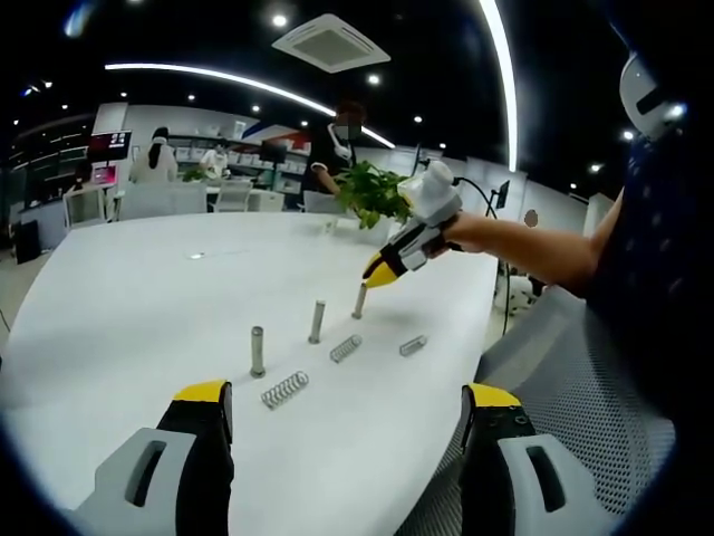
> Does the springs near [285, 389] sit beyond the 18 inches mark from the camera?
no
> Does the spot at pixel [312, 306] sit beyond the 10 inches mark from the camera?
yes
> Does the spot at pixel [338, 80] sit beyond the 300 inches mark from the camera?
no
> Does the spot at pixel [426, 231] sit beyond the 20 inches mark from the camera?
no
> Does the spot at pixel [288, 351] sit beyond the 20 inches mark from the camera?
no
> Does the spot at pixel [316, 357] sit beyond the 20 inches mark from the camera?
no
